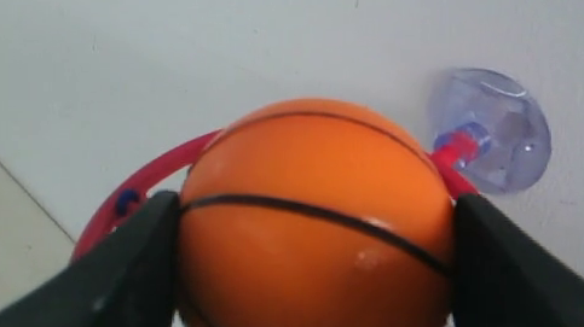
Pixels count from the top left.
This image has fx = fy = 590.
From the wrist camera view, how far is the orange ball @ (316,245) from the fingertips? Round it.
3 cm
